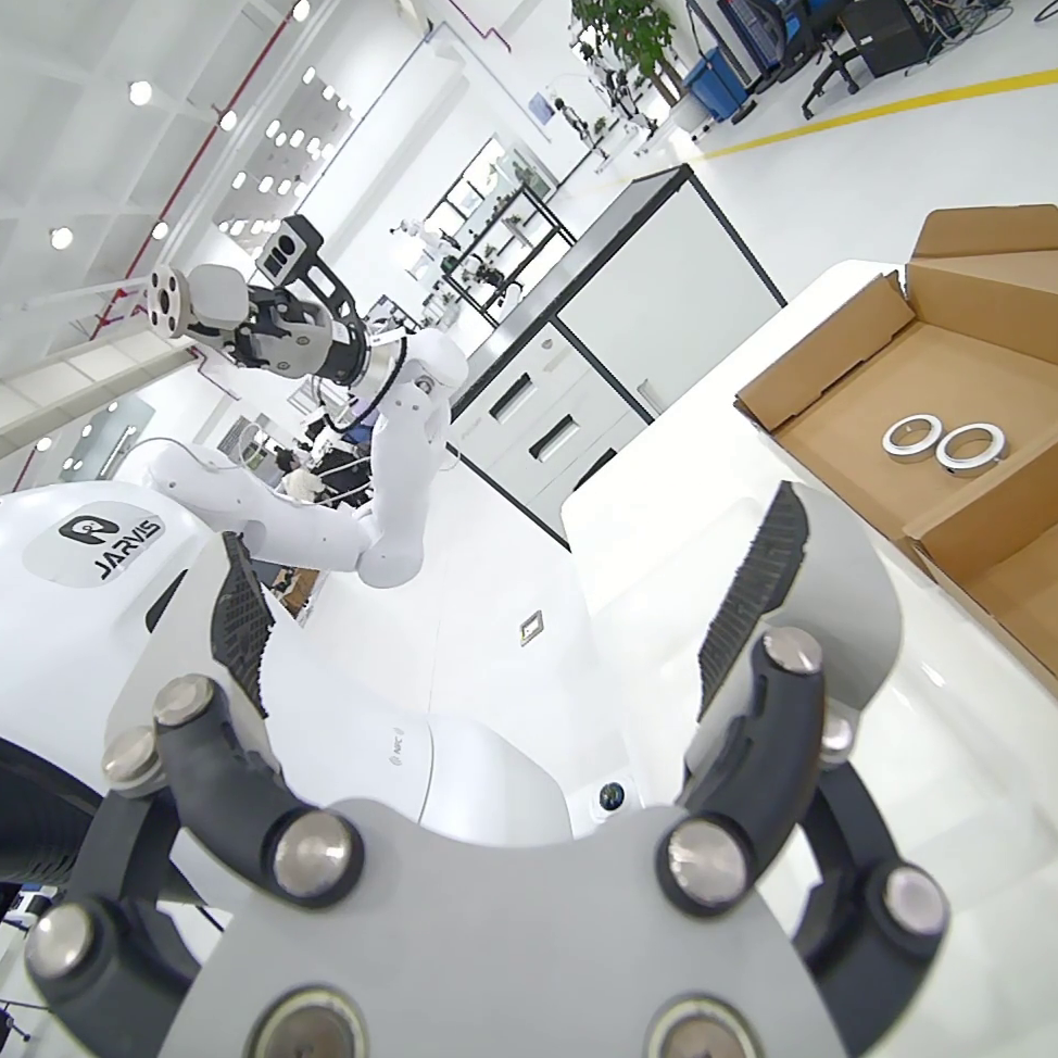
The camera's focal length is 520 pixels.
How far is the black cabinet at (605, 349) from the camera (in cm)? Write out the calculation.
Physical span ~ 71.9 cm
Opposite edges: (482, 478), (729, 221)
Span in the image = sqrt((729 - 482)**2 + (478 - 221)**2) = 356 px
Depth = focal length * physical span / span in the image = 520 * 71.9 / 356 = 105.0 cm
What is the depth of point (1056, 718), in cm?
27.7
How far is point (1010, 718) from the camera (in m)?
0.295
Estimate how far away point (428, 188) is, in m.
5.362
